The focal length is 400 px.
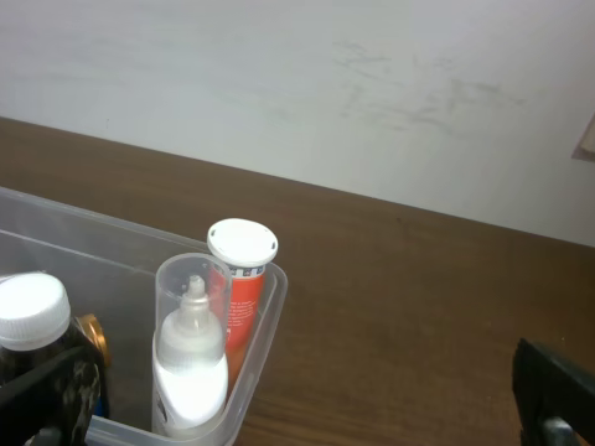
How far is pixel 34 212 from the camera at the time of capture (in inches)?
10.22

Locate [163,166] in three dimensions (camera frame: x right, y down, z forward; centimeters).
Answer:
(-19.8, -8.3, 58.7)

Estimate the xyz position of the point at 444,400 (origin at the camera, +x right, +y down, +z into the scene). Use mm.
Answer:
(114, 138, 314)

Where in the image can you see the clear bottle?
(191, 361)

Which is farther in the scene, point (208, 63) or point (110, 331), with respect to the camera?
point (208, 63)

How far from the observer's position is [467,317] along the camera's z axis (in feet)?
1.35

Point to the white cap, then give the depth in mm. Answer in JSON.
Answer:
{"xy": [27, 311], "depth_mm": 167}

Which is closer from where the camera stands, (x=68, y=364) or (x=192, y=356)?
(x=68, y=364)

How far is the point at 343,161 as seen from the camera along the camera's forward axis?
0.61 metres

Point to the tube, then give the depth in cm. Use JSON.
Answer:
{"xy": [239, 285], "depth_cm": 19.3}

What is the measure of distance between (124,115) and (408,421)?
1.843 feet

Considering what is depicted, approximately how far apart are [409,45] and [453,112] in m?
0.11

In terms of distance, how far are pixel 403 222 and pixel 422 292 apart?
0.16m

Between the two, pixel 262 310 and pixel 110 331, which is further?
pixel 110 331

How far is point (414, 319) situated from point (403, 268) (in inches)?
3.43

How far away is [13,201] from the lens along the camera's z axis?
256 millimetres

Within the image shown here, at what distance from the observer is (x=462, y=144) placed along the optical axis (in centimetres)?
58.6

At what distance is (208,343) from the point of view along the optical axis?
169mm

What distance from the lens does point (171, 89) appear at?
0.58 m

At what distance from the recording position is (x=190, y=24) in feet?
1.77
